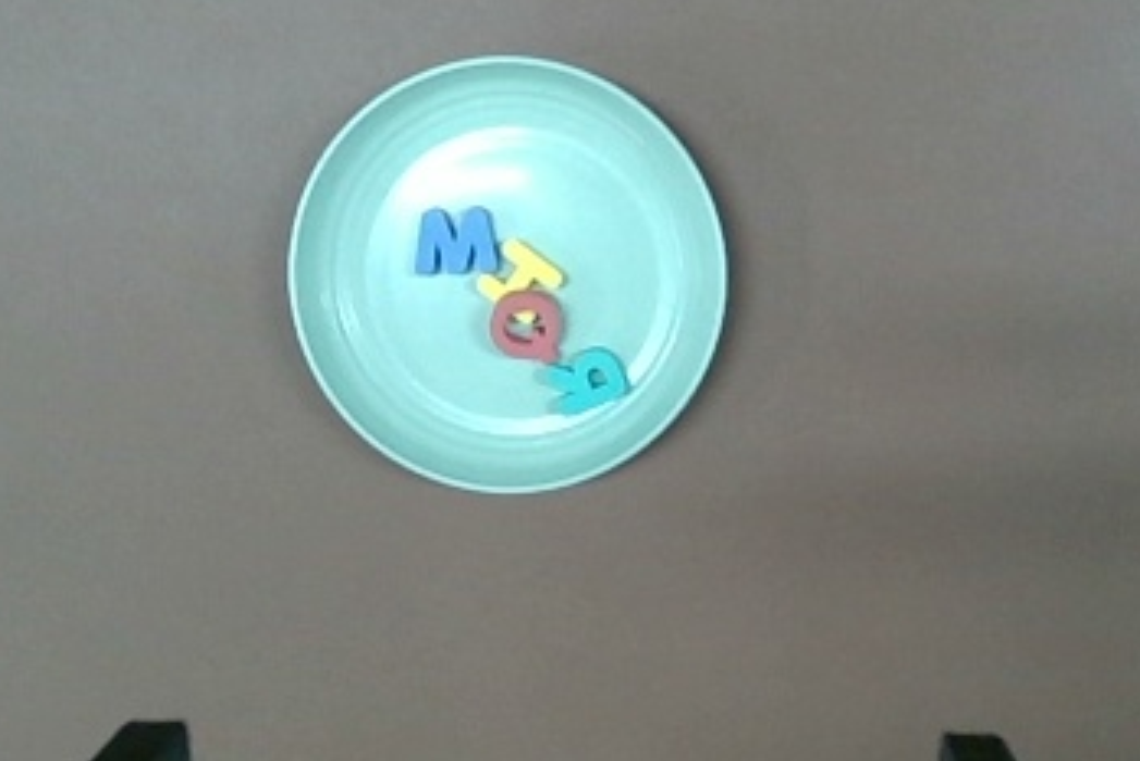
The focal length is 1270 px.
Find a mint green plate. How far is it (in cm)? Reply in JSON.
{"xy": [403, 377], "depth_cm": 60.0}
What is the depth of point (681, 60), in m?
0.59
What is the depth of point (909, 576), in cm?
61.6
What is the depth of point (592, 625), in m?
0.62
